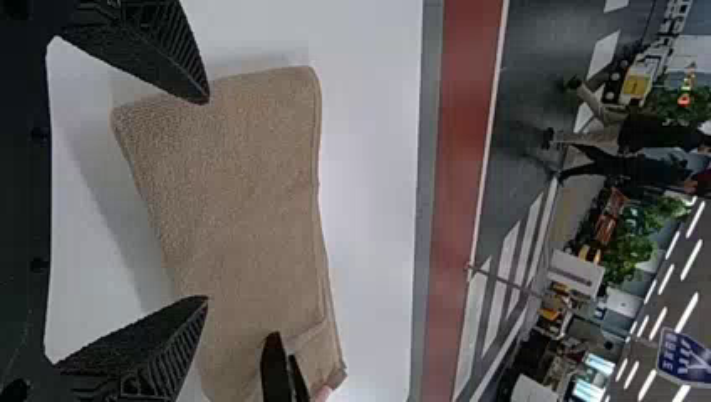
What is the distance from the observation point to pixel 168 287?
313 millimetres

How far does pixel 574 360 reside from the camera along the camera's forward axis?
812.2 cm

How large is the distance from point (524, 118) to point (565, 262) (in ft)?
14.307

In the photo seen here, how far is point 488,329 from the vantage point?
196.88 inches

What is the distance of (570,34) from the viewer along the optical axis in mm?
4096

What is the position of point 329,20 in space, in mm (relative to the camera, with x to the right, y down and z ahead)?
(-26, -180, 364)

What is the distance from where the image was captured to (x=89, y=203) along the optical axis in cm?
24.9

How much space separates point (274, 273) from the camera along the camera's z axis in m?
0.387

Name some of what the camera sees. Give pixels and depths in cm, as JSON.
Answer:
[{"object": "towel", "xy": [243, 193], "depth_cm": 33.3}]

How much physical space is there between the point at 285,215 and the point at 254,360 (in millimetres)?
170

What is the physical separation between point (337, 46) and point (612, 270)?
33.611 feet

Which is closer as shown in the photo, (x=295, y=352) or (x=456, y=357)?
(x=295, y=352)

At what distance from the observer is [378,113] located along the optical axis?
0.467m

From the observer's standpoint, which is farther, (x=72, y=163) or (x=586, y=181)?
(x=586, y=181)

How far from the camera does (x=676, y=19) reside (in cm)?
870.8

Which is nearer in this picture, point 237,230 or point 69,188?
point 69,188

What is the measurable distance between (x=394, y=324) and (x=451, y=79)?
192.2cm

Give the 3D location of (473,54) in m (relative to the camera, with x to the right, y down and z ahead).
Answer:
(0.777, -0.957, 2.381)
